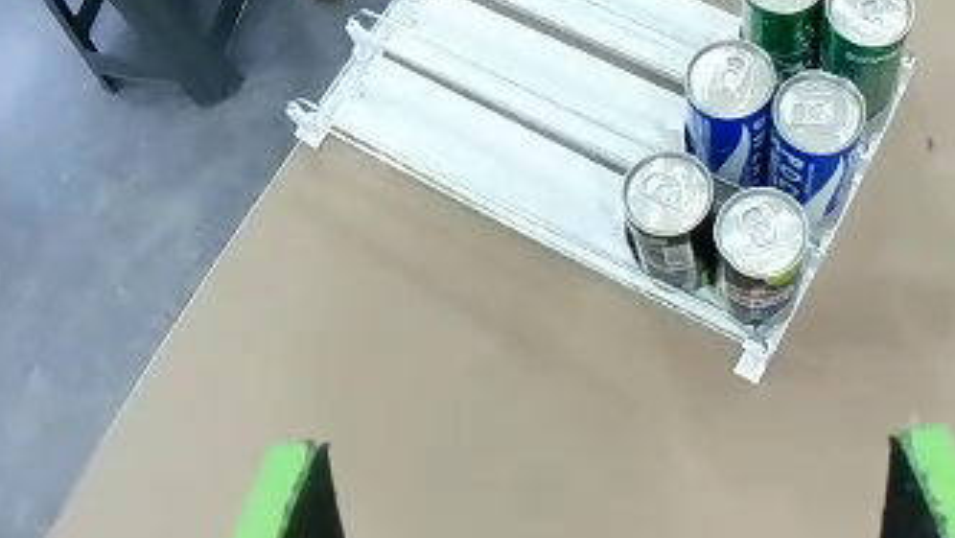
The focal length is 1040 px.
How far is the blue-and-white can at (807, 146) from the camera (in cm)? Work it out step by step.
Actual size ≈ 4.8 cm
Endpoints: (772, 144), (858, 151)
Size in the image = √((858 − 772)² + (151 − 144)²) = 86 px
Distance = focal length × actual size ÷ size in the image = 1040 × 4.8 ÷ 86 = 58.0 cm
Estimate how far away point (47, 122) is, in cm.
184.8
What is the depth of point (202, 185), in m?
1.754
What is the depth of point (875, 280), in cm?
66.4
